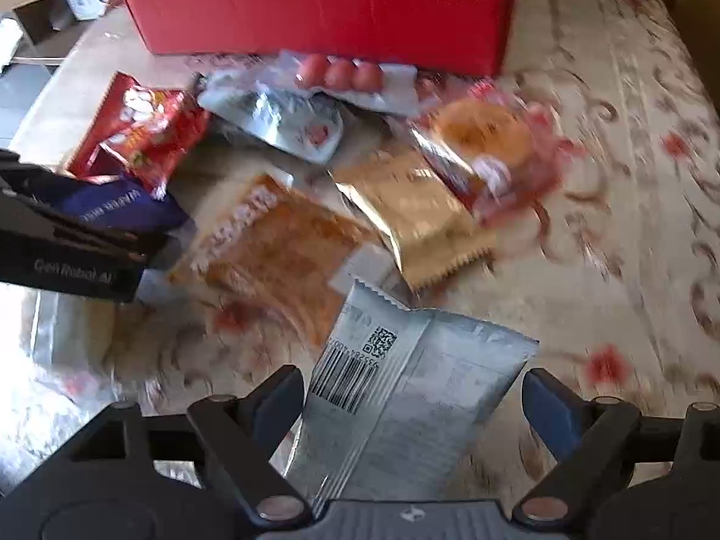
(1) Planning a pinch grasp on the tan packet at (429,234): how wide is it? Tell me briefly.
Solution: The tan packet at (429,234) is approximately 4 centimeters in width.
(2) What distance is the tan packet at (429,234) from the camera at? Answer in a sentence.
Solution: The distance between the camera and the tan packet at (429,234) comes out to 21 centimeters.
(3) distance camera the white packet at (406,386)
Answer in a sentence.
Solution: The image puts the white packet at (406,386) at a depth of 13 centimeters.
